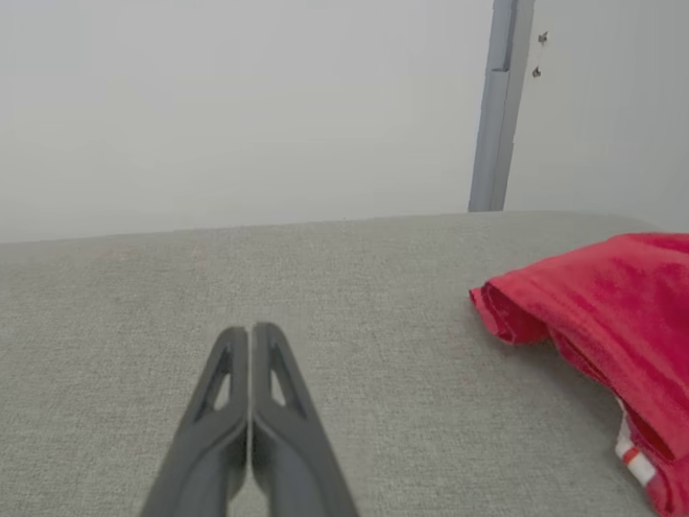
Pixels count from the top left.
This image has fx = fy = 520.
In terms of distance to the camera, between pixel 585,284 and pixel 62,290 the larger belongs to pixel 62,290.
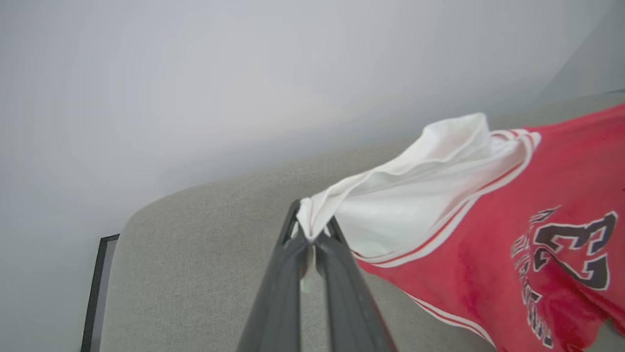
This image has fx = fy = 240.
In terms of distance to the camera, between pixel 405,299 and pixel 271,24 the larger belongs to pixel 271,24.
